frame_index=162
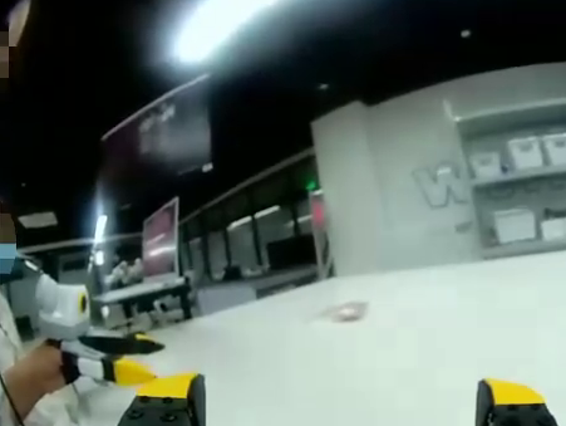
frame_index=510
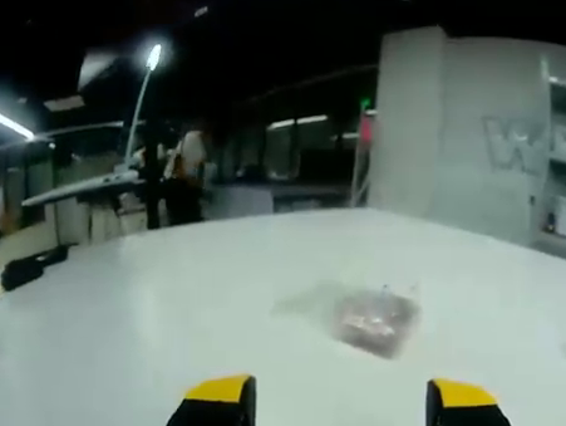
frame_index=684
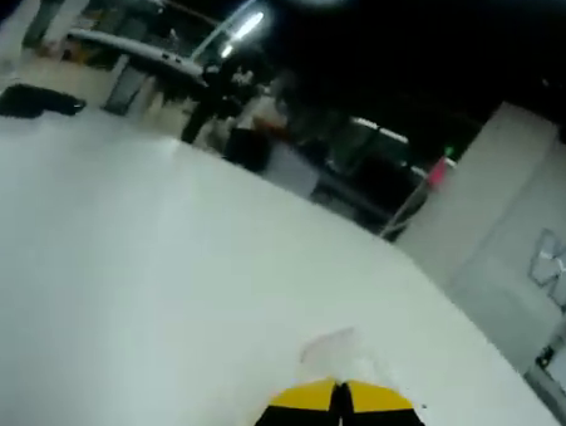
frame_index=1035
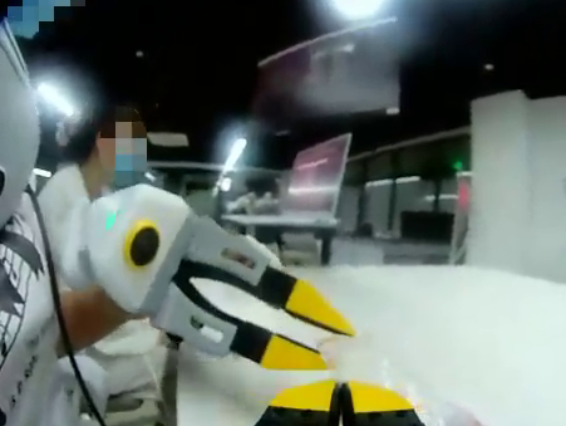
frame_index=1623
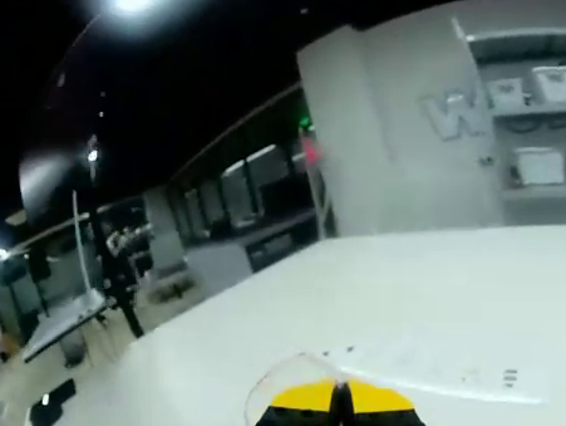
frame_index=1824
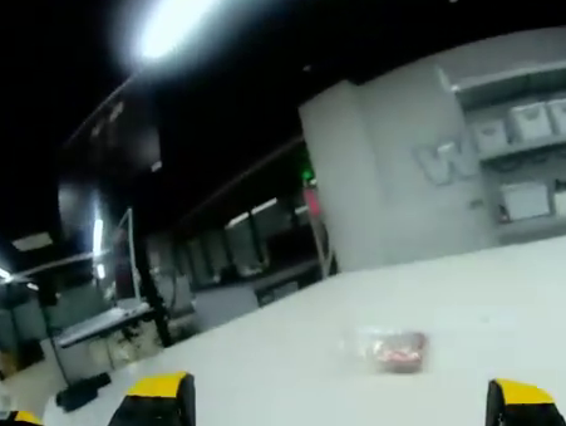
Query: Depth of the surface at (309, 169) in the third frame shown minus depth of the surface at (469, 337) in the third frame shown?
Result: 1.68 m
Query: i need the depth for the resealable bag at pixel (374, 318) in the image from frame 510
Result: 0.20 m
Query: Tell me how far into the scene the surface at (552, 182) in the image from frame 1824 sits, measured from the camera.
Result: 1.38 m
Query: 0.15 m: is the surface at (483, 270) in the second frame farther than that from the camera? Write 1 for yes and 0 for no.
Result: 1
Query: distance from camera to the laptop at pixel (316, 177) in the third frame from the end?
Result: 0.83 m
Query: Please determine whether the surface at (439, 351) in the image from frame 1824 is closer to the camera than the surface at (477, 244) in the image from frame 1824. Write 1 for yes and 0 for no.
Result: 1
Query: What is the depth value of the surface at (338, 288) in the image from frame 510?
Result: 0.30 m
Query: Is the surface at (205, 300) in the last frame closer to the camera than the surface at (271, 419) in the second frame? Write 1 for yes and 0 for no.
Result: 0
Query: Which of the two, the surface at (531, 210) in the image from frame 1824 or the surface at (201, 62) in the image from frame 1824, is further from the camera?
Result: the surface at (201, 62) in the image from frame 1824
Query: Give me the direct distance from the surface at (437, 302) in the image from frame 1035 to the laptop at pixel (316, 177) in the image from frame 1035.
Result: 0.53 m
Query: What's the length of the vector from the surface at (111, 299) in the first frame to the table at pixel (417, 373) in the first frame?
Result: 0.71 m
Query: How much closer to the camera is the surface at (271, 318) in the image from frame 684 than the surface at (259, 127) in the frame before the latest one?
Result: 3.70 m
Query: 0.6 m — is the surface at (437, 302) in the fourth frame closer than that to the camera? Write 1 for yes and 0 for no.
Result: 1
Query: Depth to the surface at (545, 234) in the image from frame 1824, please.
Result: 1.27 m
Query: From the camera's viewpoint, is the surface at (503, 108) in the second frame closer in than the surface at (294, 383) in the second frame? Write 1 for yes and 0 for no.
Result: 0
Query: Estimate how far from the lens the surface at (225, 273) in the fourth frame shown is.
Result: 0.17 m
